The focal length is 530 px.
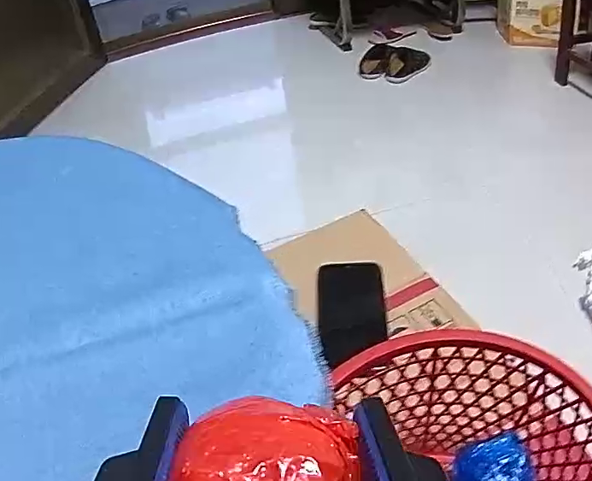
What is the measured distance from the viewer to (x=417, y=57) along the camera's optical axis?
1.890 metres

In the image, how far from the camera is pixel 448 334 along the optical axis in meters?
0.363

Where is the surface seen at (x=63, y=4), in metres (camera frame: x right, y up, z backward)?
(-1.000, 1.059, -1.988)

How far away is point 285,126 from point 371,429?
1.632 m

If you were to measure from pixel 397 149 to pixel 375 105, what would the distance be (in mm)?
279

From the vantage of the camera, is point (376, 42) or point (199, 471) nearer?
point (199, 471)

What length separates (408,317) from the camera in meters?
0.538

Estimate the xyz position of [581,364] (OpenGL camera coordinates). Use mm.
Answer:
(579, -238, -927)

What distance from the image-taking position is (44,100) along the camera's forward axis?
1.979m

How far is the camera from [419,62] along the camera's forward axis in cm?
186.5

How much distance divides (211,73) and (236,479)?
214.2 centimetres

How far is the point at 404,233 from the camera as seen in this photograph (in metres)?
1.262

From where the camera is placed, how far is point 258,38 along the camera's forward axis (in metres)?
2.287

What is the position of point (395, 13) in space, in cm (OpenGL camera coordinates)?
(49.0, 110.6, -235.8)

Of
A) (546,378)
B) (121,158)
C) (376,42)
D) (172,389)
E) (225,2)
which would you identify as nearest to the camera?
(172,389)

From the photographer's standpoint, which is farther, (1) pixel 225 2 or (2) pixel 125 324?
(1) pixel 225 2

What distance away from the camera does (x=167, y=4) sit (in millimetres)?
2613

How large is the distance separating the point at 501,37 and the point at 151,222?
7.120 ft

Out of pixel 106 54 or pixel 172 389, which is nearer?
pixel 172 389

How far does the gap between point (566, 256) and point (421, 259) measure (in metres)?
0.363

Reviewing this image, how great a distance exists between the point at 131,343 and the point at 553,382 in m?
0.294

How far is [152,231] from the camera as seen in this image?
0.406 metres

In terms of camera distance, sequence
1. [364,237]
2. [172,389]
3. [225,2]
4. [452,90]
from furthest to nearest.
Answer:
[225,2]
[452,90]
[364,237]
[172,389]
